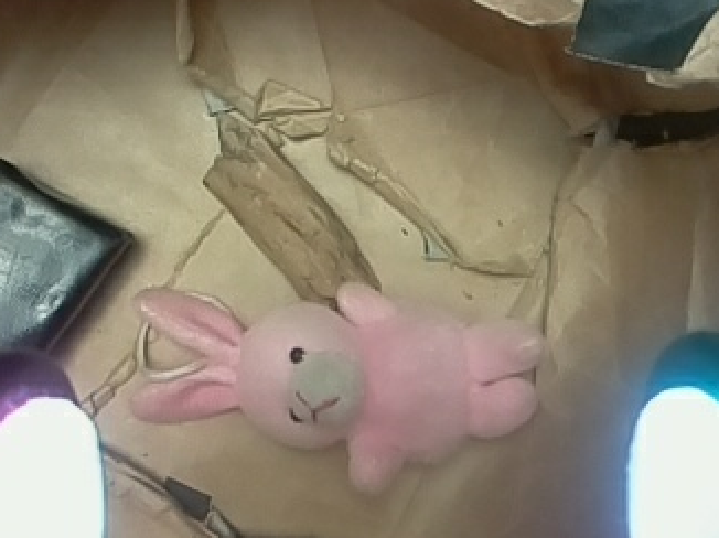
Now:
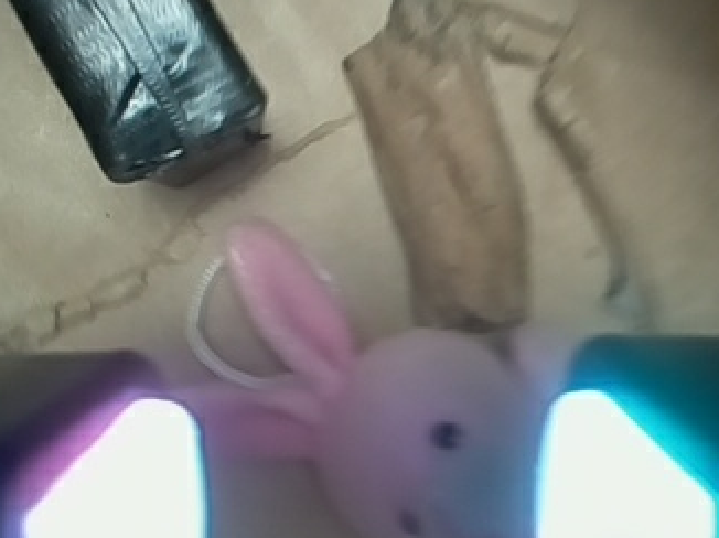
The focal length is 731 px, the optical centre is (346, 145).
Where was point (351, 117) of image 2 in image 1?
[222, 212]
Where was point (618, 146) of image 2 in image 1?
[392, 161]
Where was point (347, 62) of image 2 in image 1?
[204, 181]
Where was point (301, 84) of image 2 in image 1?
[183, 206]
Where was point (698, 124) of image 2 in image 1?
[437, 127]
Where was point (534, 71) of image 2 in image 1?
[323, 137]
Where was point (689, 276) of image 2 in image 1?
[470, 221]
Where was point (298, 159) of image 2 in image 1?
[201, 250]
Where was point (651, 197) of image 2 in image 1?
[426, 183]
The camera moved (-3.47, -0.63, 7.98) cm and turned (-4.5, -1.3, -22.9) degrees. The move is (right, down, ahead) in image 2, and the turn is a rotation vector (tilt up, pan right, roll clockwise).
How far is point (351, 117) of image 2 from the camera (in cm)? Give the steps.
Same point in image 1: (222, 212)
Lens distortion: small
With the camera's turn undone = (222, 212) rotated by (4.5, 1.3, 22.9) degrees = (234, 106)
Disparity in x = 234 − 351 = -117 px
Pixels from centre = 234 − 346 = -112 px
Depth = (focal length × move right − pixels from centre × move ahead) ÷ disparity = (731 × (-3.47) − (-112) × 7.98) ÷ (-117) = (-2536.57 − (-893.76)) ÷ (-117) = -1642.81 ÷ (-117) = 14.0 cm
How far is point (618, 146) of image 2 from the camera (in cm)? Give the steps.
Same point in image 1: (392, 161)
Lens distortion: small
With the camera's turn undone = (392, 161) rotated by (4.5, 1.3, 22.9) degrees = (410, 125)
Disparity in x = 410 − 618 = -208 px
Pixels from centre = 410 − 346 = 64 px
Depth = (focal length × move right − pixels from centre × move ahead) ÷ disparity = (731 × (-3.47) − 64 × 7.98) ÷ (-208) = (-2536.57 − 510.72) ÷ (-208) = -3047.29 ÷ (-208) = 14.7 cm
